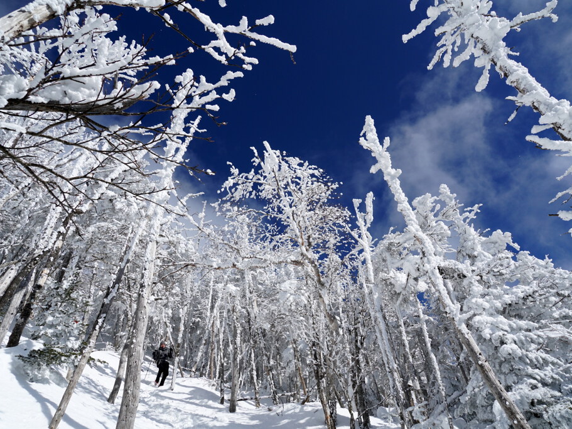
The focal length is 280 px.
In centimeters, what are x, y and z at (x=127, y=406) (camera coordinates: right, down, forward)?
(-325, 396, 584)

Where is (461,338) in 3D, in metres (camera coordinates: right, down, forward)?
(3.67, 2.60, 5.61)

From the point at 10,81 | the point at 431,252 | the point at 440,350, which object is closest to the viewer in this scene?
the point at 10,81

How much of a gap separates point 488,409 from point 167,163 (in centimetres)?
1087

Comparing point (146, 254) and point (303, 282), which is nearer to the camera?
point (146, 254)

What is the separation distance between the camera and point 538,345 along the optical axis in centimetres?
668

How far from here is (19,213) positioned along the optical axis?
15487mm

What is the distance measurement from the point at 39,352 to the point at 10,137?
6256 mm

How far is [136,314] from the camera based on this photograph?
6.45 meters

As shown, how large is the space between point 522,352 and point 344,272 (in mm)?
6231

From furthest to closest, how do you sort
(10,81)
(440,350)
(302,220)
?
(440,350), (302,220), (10,81)

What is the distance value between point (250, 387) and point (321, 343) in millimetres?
22221

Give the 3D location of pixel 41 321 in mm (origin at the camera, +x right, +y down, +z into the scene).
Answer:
(-8018, 3536, 9423)

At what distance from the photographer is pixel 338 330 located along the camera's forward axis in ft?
23.3

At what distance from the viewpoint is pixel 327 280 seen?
9.69m

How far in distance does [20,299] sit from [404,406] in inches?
412

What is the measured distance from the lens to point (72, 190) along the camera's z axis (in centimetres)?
764

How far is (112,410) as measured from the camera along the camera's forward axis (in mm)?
9796

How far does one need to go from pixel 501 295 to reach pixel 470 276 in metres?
1.71

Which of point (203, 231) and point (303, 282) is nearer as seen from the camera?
point (203, 231)

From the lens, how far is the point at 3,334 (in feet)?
23.0

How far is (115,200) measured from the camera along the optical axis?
12468 mm
